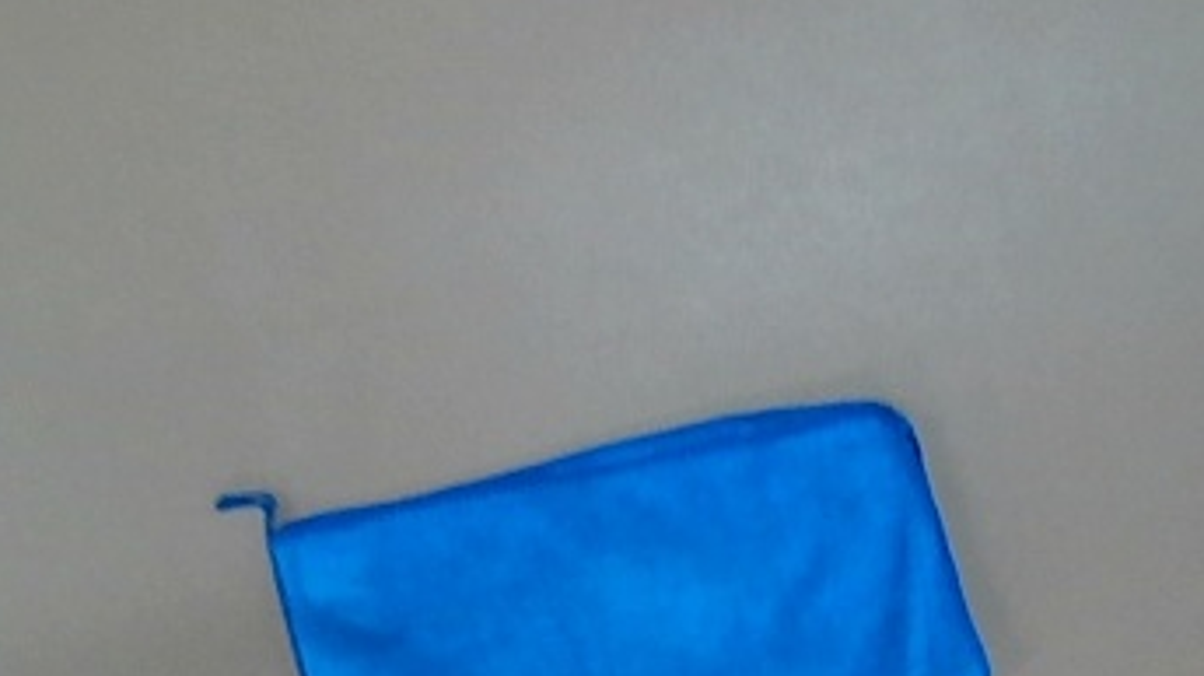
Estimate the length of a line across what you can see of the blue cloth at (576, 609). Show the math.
Real size ≈ 29.0 cm
Edge pixels: (299, 668), (943, 533)
Size in the image = √((943 − 299)² + (668 − 533)²) = 658 px
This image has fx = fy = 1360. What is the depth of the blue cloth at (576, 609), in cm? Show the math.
Distance from the camera = focal length × real size ÷ size in the image = 1360 × 29.0 ÷ 658 = 59.9 cm
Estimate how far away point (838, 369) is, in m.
0.591
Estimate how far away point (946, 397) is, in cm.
59.3
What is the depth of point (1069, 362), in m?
0.592
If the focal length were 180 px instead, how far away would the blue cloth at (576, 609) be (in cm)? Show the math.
Distance from the camera = focal length × real size ÷ size in the image = 180 × 29.0 ÷ 658 = 7.9 cm
